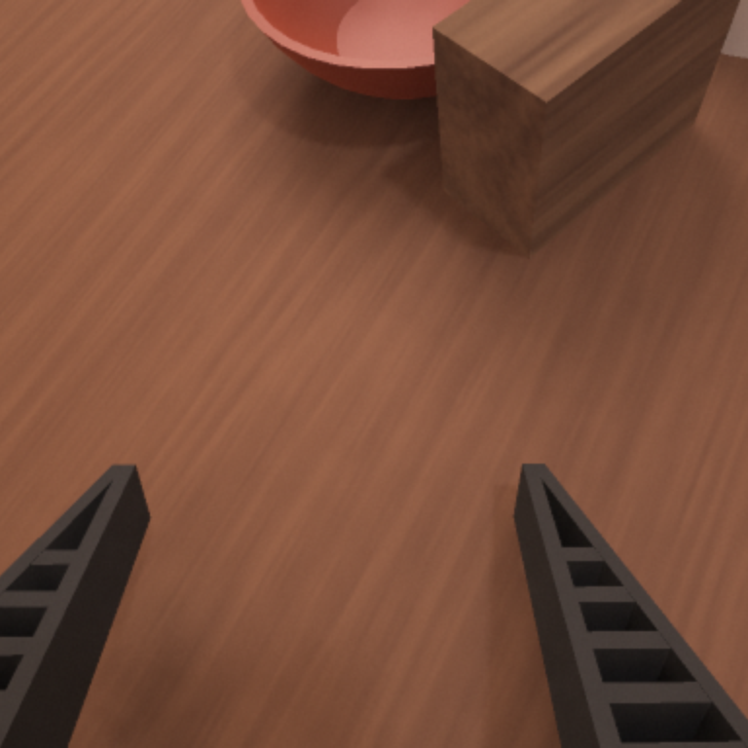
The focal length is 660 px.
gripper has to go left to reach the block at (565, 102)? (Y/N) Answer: N
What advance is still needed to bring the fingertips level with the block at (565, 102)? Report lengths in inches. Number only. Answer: 1.6
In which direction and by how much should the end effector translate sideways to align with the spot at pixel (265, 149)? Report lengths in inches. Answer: left 1.0
